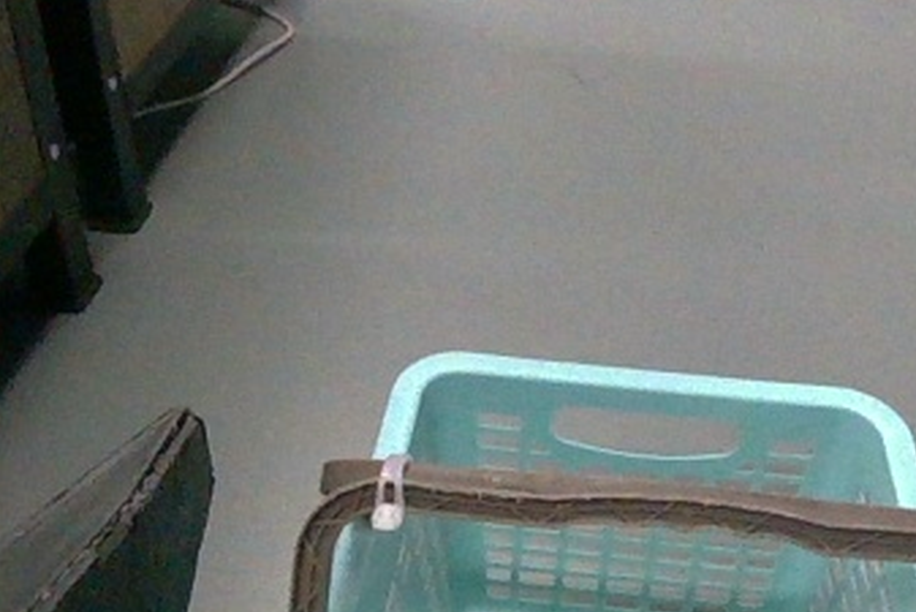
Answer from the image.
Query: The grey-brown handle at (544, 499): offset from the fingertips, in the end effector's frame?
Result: left: 0.006m, then down: 0.214m, then forward: 0.215m
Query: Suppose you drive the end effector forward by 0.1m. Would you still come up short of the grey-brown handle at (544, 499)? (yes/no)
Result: yes
